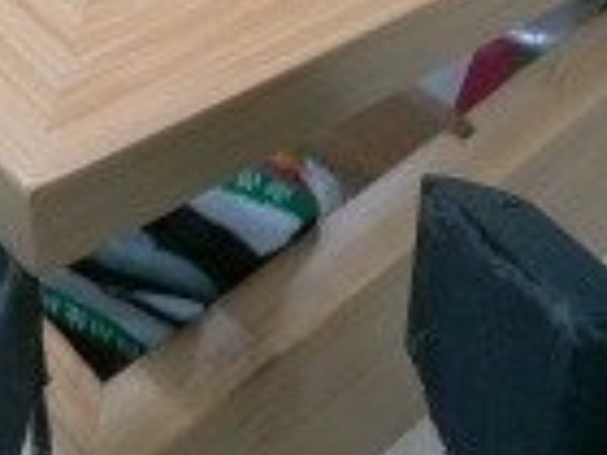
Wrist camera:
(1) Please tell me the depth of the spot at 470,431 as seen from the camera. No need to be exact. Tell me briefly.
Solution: Its depth is about 88 millimeters.
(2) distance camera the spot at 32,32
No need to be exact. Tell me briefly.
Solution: 84 millimeters or so.
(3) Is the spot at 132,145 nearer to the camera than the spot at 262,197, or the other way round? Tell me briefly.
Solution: The spot at 132,145 is closer.
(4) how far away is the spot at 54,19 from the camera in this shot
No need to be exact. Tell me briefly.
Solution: 85 millimeters from the camera.
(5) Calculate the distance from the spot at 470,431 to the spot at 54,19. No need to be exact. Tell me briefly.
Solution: Close to 53 millimeters.
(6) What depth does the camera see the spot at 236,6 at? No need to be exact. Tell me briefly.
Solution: It's about 90 millimeters away.
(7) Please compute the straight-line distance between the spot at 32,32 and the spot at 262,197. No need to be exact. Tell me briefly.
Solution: It comes to 57 millimeters.
